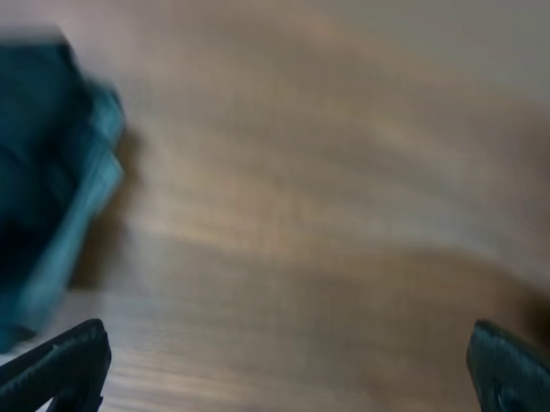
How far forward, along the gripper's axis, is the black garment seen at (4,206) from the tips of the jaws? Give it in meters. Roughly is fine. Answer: Approx. 0.16 metres.
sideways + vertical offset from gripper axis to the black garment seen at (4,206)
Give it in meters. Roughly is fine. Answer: Left 0.20 metres and down 0.04 metres.
